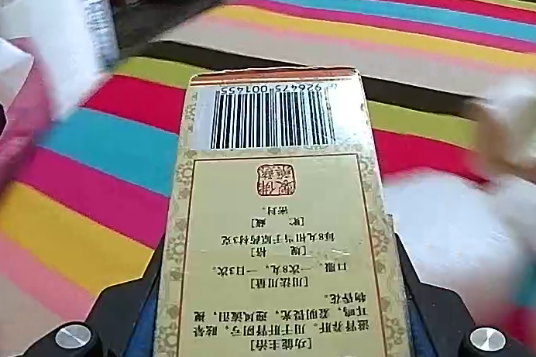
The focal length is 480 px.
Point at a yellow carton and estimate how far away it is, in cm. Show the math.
Pixel: (276, 238)
Edges: (163, 258), (396, 246)
Size in pixels = √((396 - 163)² + (258 - 246)²) = 233 px
Real size ≈ 5.0 cm
Depth = focal length · real size / size in pixels = 480 · 5.0 / 233 = 10.3 cm
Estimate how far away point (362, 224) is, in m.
0.103
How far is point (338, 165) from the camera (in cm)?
11.4
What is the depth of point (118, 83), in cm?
46.8
